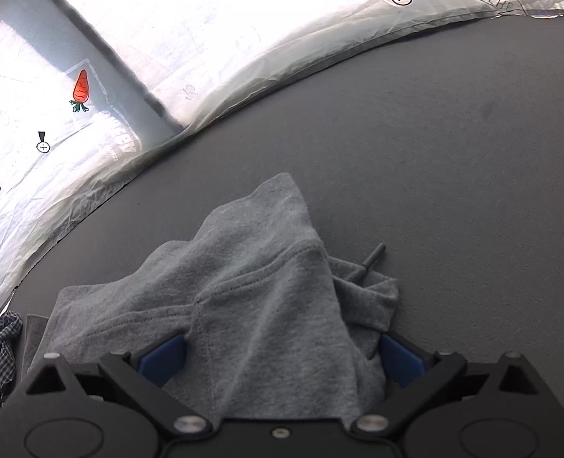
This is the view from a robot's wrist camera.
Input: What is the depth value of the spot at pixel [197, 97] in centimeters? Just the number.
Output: 39.5
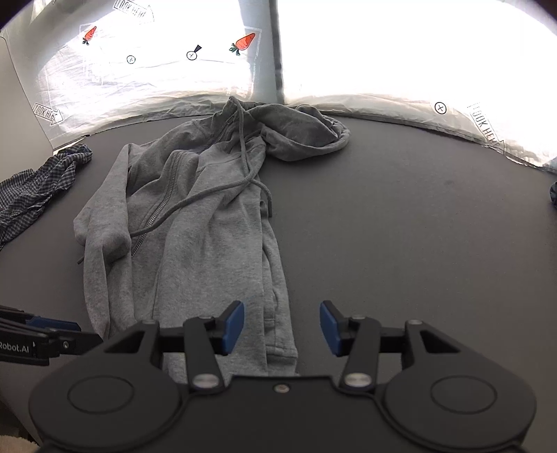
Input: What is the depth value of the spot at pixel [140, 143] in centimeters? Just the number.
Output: 51.6
